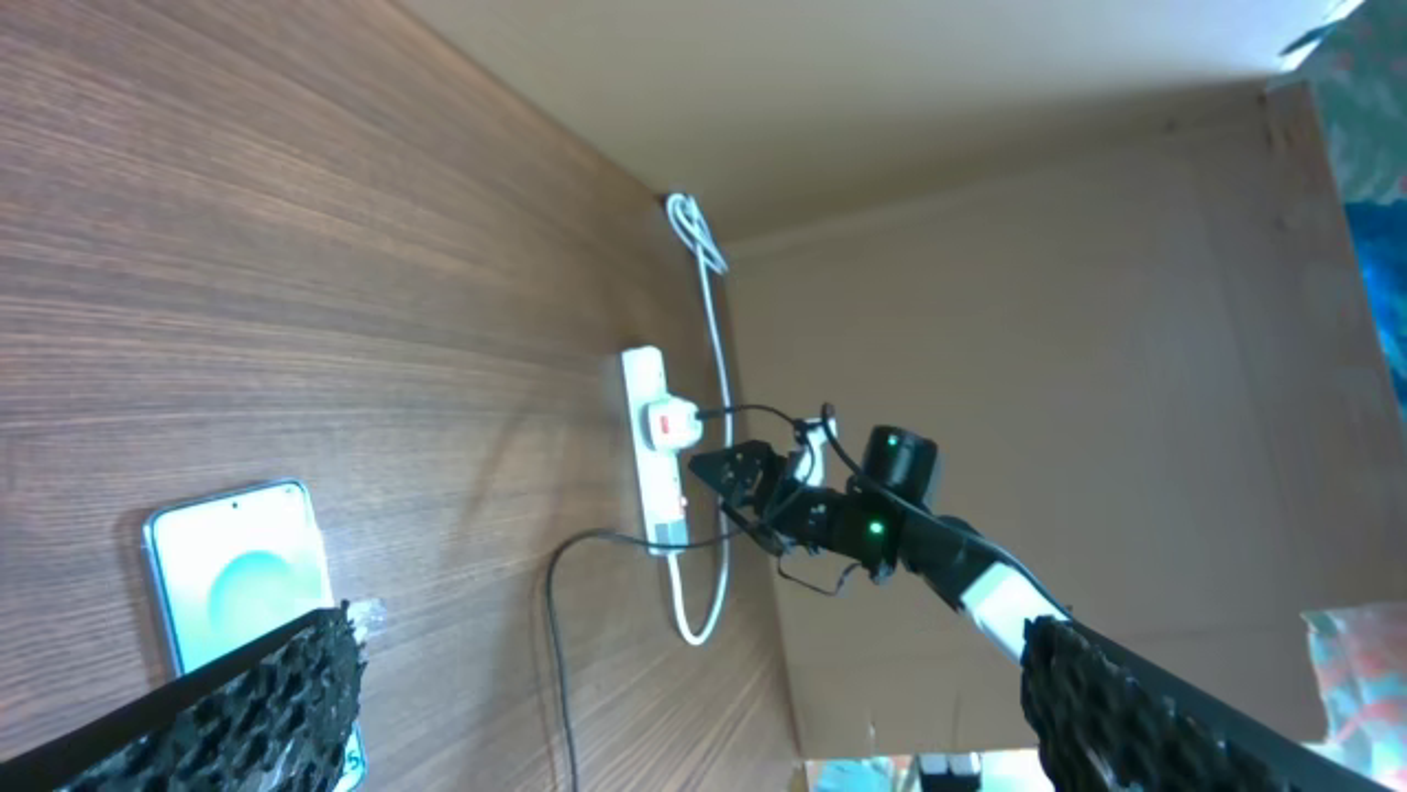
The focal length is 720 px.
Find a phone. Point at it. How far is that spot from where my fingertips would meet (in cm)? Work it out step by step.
Where the fingertips would meet: at (697, 651), depth ≈ 9.5 cm
Phone: at (236, 553), depth ≈ 29.5 cm
Forward = object depth - fingertip depth = 29.5 - 9.5 = 20.0 cm
Right of the fingertips ≈ -19.4 cm
Down from the fingertips ≈ 3.1 cm
Total distance = sqrt(forward^2 + right^2 + down^2) = sqrt(20.0^2 + (-19.4)^2 + 3.1^2) = 28.0 cm
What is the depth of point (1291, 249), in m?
0.879
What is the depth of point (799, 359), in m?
1.064
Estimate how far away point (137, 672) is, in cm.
26.0
